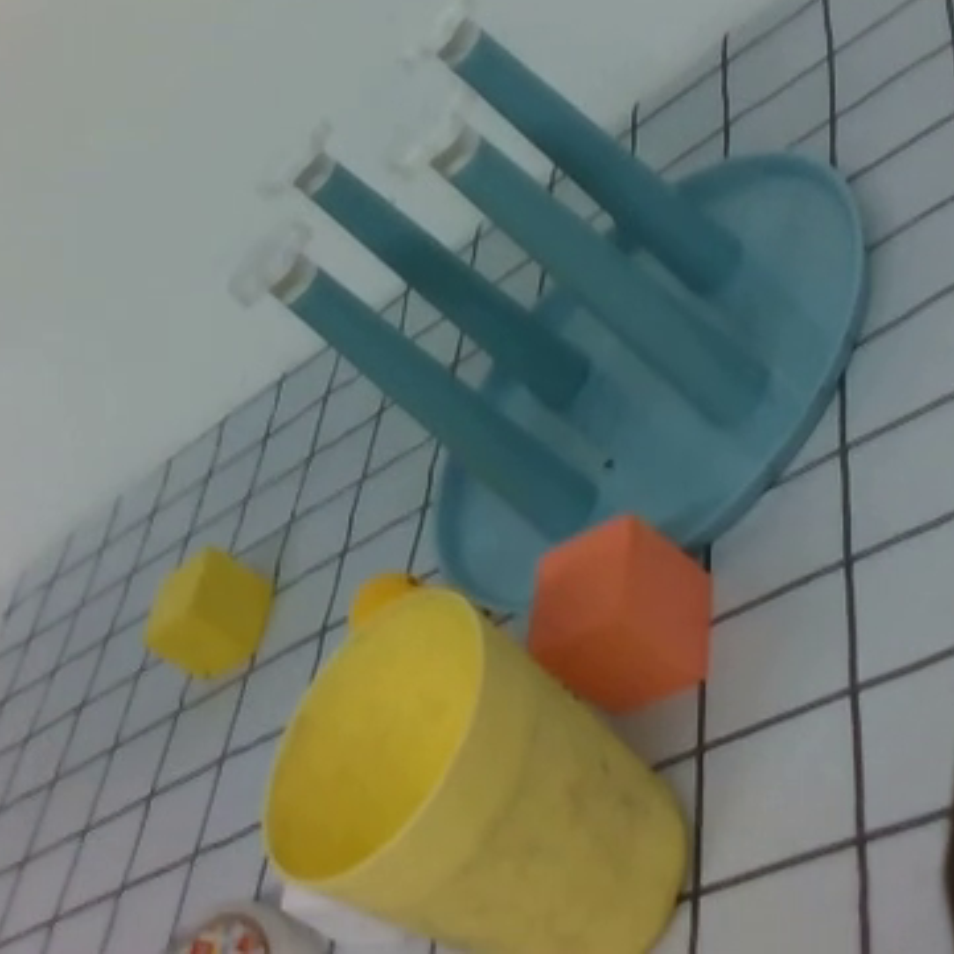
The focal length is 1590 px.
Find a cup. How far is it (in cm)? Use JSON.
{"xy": [474, 796], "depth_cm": 31.8}
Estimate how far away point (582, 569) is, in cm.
39.3
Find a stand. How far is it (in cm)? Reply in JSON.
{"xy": [772, 281], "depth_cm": 45.6}
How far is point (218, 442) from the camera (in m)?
0.713
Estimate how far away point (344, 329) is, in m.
0.428
